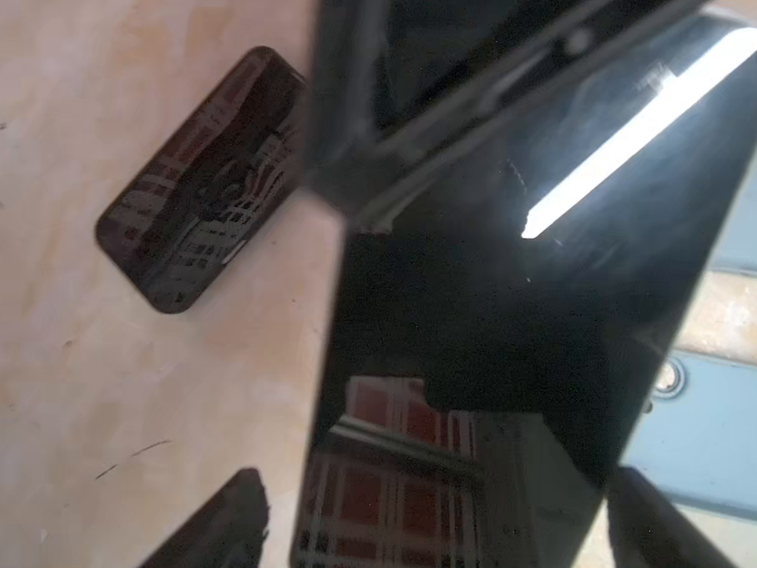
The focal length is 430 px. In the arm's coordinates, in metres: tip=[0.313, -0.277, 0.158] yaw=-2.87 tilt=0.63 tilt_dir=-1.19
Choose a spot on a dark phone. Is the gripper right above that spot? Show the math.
Dark phone: at (221, 174)
Where the gripper would land: (452, 395)
Error right in the picture ≈ -0.132 m
Error up in the picture ≈ 0.119 m
Picture right, in the arm's axes = (cos(yaw), sin(yaw)) = (cos(-2.87), sin(-2.87)) = (-0.963, -0.268)
Picture up, in the arm's axes = (-sin(yaw), cos(yaw)) = (0.268, -0.963)
Move = error right · picture right + error up · picture up = -0.132 · (-0.963, -0.268) + 0.119 · (0.268, -0.963) = (0.159, -0.079) m
New position = tip + move = (0.313, -0.277) + (0.159, -0.079) = (0.472, -0.356) m
Distance to move = √(0.159² + (-0.079)²) = 0.178 m
Lined up (within 0.02 m)? 0.178 ≥ 0.02, so no
